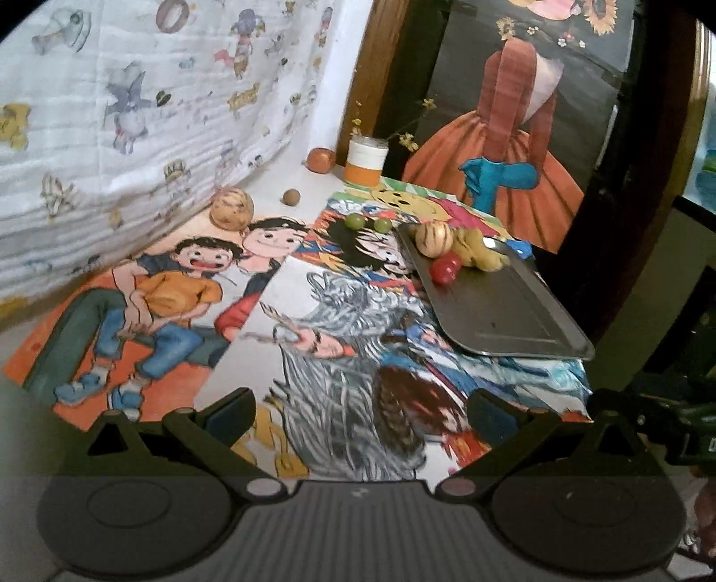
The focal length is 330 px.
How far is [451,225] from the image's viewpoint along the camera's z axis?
600 mm

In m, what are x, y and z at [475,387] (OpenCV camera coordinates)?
(0.093, 0.062, 0.251)

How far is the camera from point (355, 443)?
17.4 centimetres

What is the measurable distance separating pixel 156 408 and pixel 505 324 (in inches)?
13.26

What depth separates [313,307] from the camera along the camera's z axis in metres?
0.280

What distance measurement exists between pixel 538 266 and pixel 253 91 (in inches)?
40.97

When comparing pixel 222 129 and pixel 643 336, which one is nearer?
pixel 222 129

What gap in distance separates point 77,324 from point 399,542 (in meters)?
0.256

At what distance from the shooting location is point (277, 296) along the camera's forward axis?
0.911 ft

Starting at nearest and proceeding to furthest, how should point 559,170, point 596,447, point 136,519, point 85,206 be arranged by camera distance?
point 136,519, point 596,447, point 85,206, point 559,170

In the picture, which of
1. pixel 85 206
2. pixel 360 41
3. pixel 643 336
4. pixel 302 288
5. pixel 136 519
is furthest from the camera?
pixel 643 336

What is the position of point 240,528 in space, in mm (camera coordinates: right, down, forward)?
(-20, 36, 43)

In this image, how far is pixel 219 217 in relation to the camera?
13.76 inches

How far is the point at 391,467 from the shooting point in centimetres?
16.6

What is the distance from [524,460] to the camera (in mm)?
65

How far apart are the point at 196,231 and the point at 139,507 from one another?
35.8cm

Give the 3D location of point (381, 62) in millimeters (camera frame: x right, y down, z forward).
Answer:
(48, -557, 597)

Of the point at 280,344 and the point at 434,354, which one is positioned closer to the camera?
the point at 280,344

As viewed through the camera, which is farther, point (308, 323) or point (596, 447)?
point (308, 323)

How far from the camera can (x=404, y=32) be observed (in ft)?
2.023

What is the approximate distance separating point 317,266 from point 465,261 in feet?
0.671

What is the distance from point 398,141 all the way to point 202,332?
869 millimetres

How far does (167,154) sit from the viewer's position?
234 mm
